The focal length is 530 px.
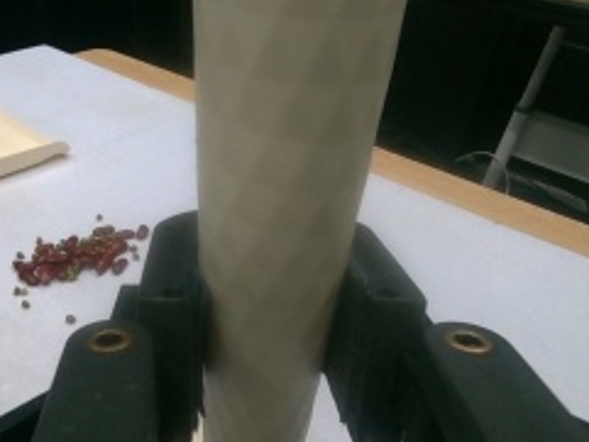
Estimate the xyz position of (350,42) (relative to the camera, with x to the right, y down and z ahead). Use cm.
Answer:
(0.6, -2.0, 6.1)

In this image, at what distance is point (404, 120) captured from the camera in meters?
1.967

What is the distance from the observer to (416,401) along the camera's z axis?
0.076m

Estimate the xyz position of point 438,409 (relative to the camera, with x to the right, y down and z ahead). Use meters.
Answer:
(0.017, 0.023, 0.067)

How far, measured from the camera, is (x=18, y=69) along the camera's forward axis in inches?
23.22

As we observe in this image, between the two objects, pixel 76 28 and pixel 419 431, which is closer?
pixel 419 431

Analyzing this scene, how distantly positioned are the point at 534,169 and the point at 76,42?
1372 mm

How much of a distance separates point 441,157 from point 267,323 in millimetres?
1885

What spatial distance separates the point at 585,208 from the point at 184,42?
1.388 metres

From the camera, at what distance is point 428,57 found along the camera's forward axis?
71.43 inches

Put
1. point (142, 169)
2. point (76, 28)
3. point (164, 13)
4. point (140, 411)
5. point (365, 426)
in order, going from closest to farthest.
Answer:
point (140, 411), point (365, 426), point (142, 169), point (76, 28), point (164, 13)

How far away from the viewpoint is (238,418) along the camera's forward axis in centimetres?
9.4

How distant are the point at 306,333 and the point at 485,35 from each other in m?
1.740

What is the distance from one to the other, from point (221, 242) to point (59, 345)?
24.1 centimetres

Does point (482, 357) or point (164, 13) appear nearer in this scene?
point (482, 357)

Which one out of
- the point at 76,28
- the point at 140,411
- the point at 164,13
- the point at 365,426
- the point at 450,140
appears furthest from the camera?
the point at 450,140

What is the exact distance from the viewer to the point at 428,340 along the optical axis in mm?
74

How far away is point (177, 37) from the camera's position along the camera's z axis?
1.676 metres

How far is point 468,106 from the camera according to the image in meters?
1.751

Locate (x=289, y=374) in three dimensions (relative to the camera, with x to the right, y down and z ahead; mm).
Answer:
(-1, 26, 89)

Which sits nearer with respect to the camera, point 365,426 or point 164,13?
point 365,426

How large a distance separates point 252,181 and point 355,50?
0.78 inches

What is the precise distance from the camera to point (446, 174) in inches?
22.33
